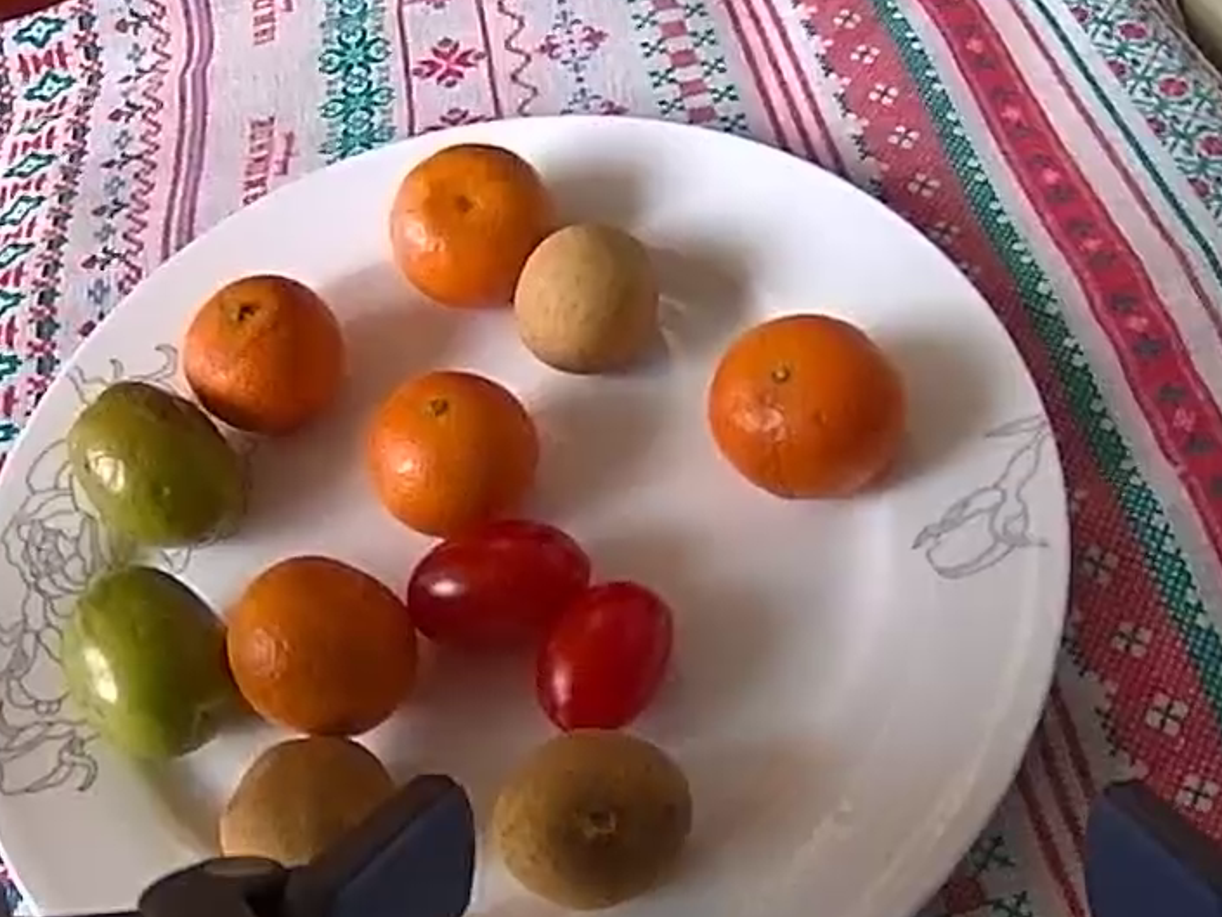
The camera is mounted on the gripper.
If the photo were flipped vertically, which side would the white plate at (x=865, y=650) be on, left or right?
right
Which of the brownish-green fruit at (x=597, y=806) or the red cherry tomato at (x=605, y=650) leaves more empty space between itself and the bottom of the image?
the red cherry tomato
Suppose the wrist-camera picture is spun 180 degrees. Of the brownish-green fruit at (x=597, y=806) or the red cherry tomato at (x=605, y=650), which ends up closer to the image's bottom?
the red cherry tomato
